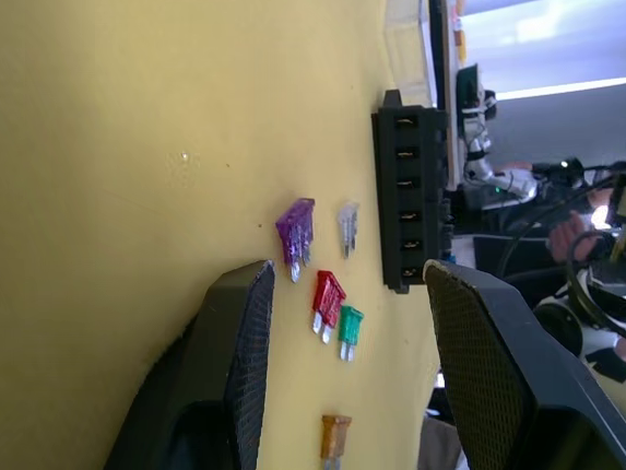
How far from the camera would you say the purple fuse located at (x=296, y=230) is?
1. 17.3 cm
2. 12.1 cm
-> 2
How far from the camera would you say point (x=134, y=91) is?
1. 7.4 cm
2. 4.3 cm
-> 1
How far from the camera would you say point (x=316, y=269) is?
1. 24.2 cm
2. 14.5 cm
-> 2
